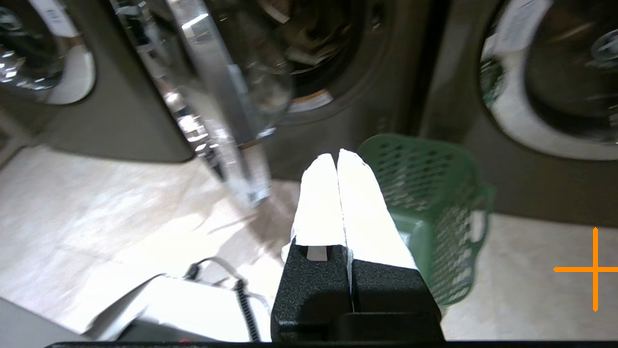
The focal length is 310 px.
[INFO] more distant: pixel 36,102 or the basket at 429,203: Pixel 36,102
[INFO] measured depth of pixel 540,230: 91.4 centimeters
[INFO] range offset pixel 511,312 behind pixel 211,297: 16.8 centimeters
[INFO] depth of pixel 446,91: 67.6 centimeters
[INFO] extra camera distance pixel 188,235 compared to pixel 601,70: 44.0 centimeters
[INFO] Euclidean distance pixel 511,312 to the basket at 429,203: 33.3 centimeters
